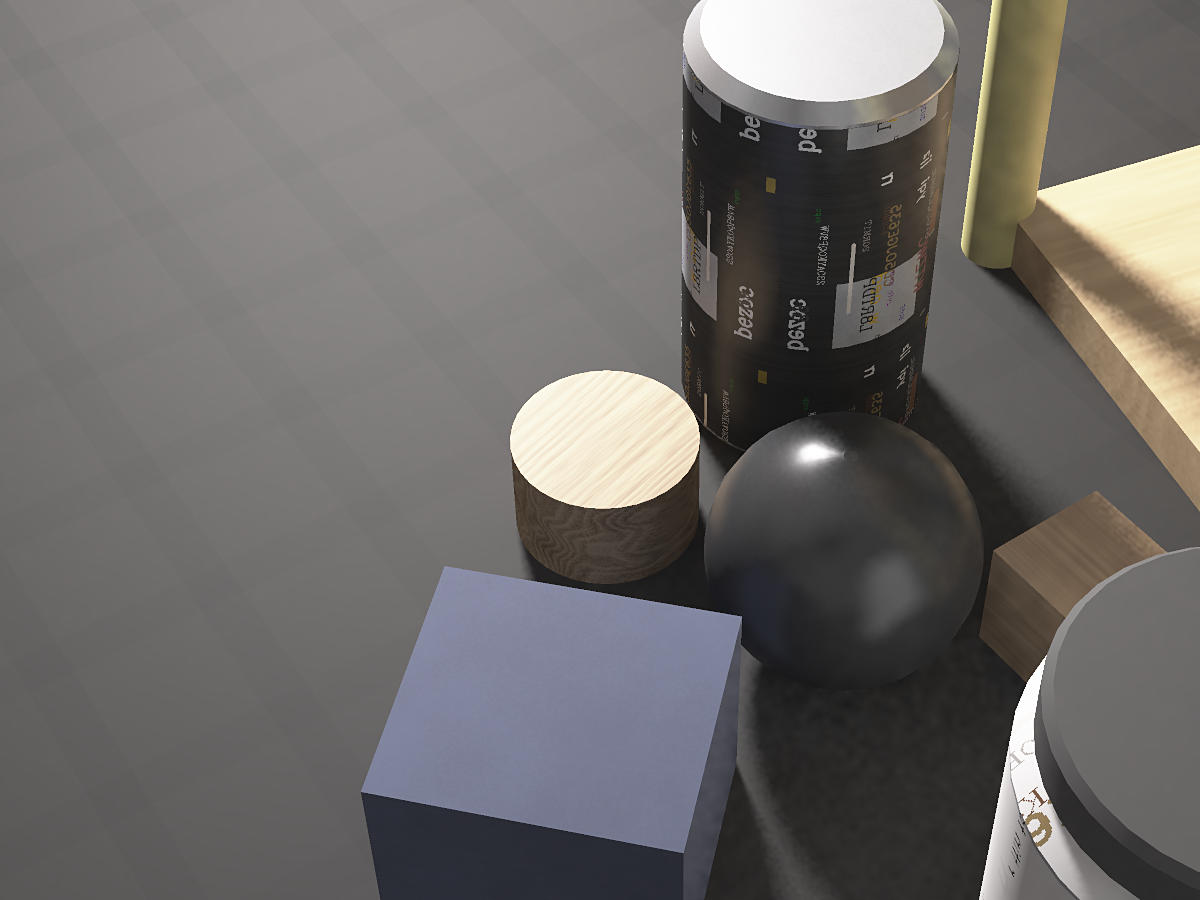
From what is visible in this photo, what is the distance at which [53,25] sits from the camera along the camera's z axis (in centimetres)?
73.5

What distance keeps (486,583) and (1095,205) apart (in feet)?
0.794

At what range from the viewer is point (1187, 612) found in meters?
0.403

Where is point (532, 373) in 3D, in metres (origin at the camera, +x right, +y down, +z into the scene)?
(-0.019, -0.022, 0.617)

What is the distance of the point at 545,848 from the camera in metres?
0.455

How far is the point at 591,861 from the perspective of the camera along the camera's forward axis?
45.4 centimetres

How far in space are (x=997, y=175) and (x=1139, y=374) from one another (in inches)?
2.86

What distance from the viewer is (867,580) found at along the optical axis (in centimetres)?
49.3

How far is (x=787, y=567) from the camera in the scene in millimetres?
497

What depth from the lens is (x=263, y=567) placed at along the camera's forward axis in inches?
22.47

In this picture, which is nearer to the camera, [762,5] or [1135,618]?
[1135,618]

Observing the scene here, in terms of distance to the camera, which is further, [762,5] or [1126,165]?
[1126,165]

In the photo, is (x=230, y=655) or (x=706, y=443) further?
(x=706, y=443)

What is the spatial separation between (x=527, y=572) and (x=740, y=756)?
7.9 centimetres

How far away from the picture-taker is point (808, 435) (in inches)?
20.09

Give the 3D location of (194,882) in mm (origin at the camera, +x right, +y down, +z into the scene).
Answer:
(-94, 100, 506)

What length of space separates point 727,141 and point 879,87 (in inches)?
1.50
